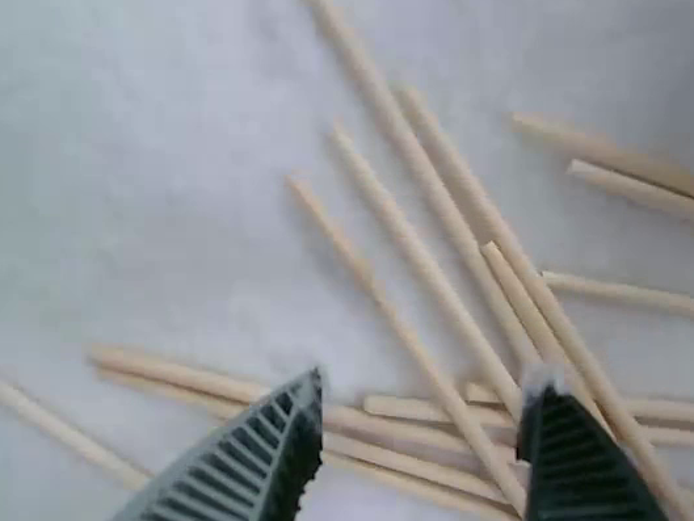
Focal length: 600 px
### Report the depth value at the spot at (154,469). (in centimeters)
17.4

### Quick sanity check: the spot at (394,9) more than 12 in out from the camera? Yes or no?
no

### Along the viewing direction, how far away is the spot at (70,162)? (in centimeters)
15.0

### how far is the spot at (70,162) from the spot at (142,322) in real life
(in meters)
0.045

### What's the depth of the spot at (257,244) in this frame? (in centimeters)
15.6

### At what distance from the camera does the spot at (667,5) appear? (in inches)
5.6

